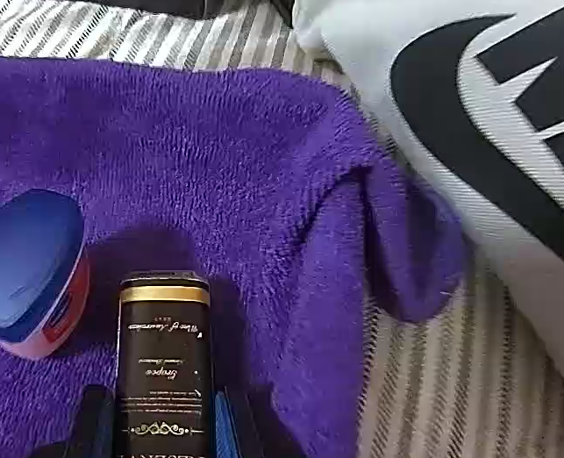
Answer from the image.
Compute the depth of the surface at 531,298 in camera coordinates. 5.6 inches
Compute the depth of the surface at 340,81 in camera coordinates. 8.1 inches
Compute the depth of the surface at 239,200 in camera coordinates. 5.7 inches
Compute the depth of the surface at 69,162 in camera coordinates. 5.8 inches
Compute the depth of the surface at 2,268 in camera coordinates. 4.1 inches
